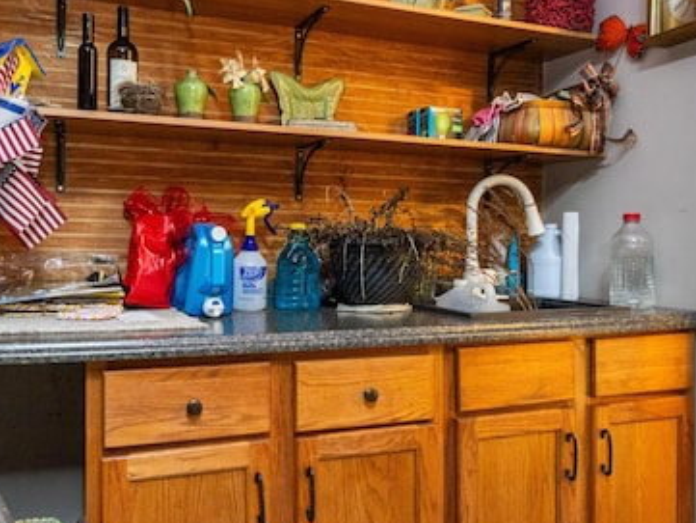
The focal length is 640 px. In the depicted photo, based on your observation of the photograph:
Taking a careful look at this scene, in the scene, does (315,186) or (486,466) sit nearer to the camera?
(486,466)

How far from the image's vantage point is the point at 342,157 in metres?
2.15

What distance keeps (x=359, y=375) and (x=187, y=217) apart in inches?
29.7

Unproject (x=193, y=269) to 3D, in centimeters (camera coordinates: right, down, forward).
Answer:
(-42, 2, 172)

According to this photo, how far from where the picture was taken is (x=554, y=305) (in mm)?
2145

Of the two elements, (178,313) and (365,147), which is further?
(365,147)

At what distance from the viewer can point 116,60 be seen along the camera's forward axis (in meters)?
1.74

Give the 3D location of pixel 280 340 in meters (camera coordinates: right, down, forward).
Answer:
(-0.15, 0.17, 1.36)

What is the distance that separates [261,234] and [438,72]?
0.88m

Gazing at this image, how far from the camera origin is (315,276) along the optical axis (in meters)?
1.91

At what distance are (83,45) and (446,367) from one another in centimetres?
131

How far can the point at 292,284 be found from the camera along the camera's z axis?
189 cm

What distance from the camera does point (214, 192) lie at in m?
1.99

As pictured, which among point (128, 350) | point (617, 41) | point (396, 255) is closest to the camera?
point (128, 350)

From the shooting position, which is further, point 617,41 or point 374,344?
point 617,41

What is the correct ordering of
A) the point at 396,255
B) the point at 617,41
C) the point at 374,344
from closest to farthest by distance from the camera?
the point at 374,344, the point at 396,255, the point at 617,41

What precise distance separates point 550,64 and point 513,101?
447 millimetres

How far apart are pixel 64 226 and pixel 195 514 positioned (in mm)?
964

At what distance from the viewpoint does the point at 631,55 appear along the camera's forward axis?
208 centimetres

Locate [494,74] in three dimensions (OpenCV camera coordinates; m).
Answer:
(0.53, -0.69, 2.37)

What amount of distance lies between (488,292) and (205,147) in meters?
0.96

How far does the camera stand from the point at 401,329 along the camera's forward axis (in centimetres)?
149

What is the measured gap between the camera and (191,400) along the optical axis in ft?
4.23
